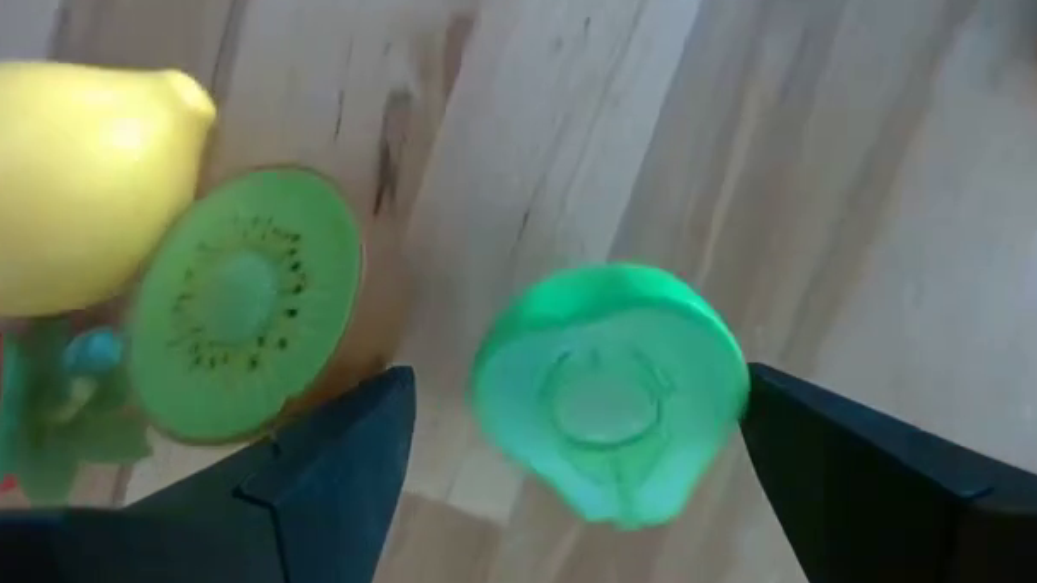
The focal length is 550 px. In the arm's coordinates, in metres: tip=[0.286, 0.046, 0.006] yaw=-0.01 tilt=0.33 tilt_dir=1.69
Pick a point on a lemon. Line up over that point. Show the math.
Lemon: at (79, 187)
Spot straight below the gripper: (587, 381)
Gap right in the image ≈ -0.082 m
Gap up in the image ≈ 0.035 m
Image right, in the arm's axes = (cos(yaw), sin(yaw)) = (cos(-0.01), sin(-0.01)) = (1.000, -0.010)
Image up, in the arm's axes = (-sin(yaw), cos(yaw)) = (0.010, 1.000)
Move = gap right × image right + gap up × image up = -0.082 × (1.000, -0.010) + 0.035 × (0.010, 1.000) = (-0.082, 0.036) m
Target = tip + move = (0.286, 0.046) + (-0.082, 0.036) = (0.204, 0.082) m
Distance to move = √((-0.082)² + 0.036²) = 0.090 m
Already lined up (within 0.02 m)? 0.090 ≥ 0.02, so no
